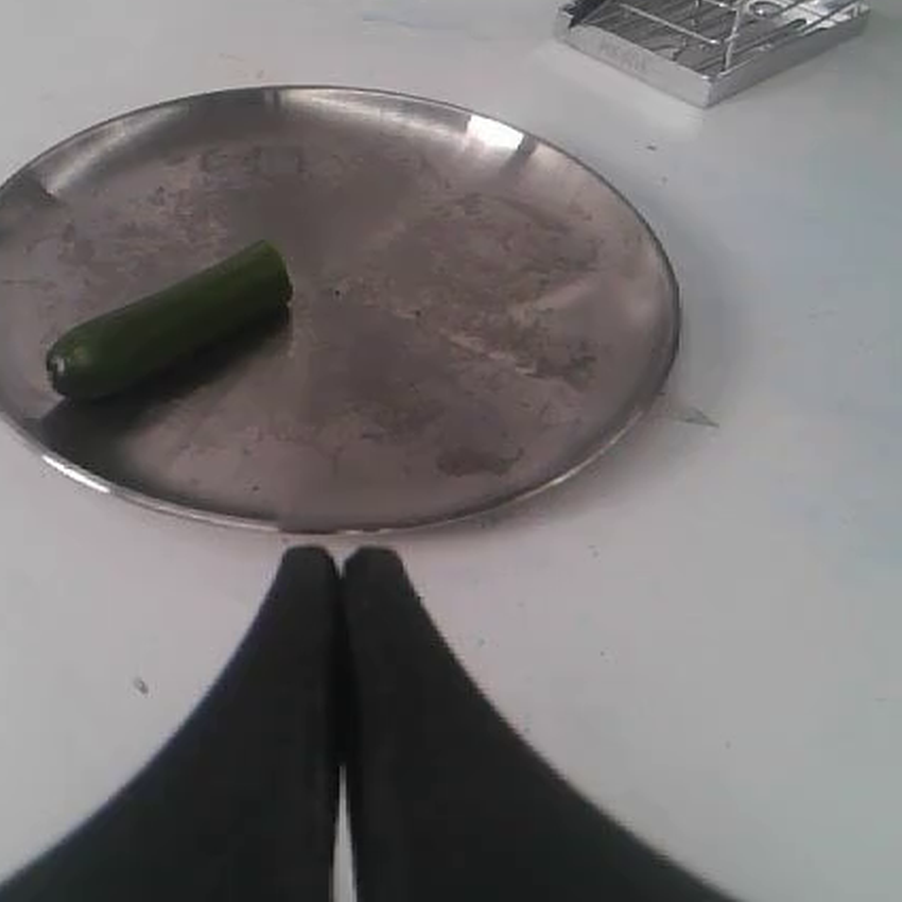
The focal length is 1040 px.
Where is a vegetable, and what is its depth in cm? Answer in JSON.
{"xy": [172, 317], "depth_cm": 34.4}
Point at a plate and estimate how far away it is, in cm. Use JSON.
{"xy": [499, 308], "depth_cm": 38.3}
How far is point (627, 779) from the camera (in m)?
0.246
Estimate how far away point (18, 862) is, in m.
0.228
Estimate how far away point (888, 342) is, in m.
0.380
